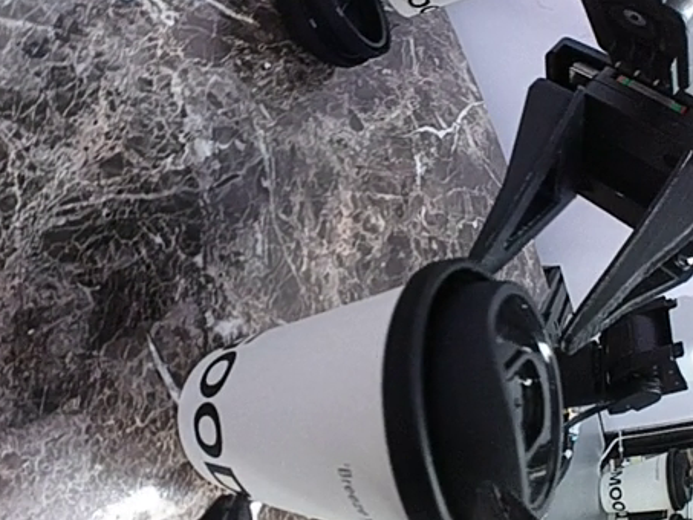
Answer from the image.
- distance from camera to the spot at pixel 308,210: 278mm.
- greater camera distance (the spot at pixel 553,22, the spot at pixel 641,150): The spot at pixel 553,22.
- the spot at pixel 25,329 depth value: 148mm.
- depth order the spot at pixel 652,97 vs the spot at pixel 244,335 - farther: The spot at pixel 244,335.
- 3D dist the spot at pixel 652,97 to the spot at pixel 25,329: 234mm.
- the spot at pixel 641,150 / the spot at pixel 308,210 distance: 169mm.
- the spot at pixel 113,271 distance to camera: 180mm.
